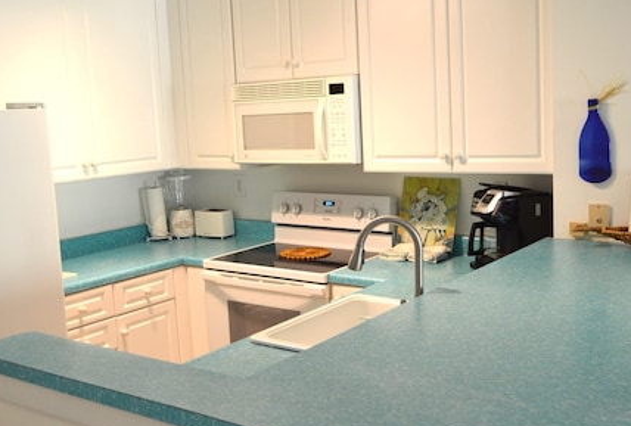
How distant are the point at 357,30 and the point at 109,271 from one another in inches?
59.9

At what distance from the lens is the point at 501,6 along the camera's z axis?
2.97 metres

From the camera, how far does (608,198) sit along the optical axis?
2690 millimetres

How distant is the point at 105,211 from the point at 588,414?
3.22 meters

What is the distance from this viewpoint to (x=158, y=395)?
1.36 meters

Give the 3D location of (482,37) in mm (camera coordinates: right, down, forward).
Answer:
(647, -679, 3029)

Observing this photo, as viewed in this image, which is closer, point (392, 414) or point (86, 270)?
point (392, 414)

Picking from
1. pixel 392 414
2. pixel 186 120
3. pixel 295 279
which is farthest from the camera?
pixel 186 120

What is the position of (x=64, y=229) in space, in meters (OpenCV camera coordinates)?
(-1.25, 0.08, 3.85)

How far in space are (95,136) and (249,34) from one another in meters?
0.86

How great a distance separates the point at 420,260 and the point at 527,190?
1038mm

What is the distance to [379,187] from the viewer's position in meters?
3.74

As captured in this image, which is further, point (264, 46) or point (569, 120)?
point (264, 46)

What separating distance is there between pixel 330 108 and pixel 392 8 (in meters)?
0.50

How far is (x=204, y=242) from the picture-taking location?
4.10 metres

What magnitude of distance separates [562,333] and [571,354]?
0.15 metres

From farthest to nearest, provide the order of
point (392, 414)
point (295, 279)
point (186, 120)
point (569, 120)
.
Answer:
point (186, 120) > point (295, 279) > point (569, 120) > point (392, 414)

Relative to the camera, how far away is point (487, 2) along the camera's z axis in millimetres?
2997

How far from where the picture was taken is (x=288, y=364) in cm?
156

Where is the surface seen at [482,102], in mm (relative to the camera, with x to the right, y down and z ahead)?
(655, -433, 3062)

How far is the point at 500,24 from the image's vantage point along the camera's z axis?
9.79 ft

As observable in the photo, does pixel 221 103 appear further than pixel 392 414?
Yes

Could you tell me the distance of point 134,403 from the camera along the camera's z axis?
136 centimetres
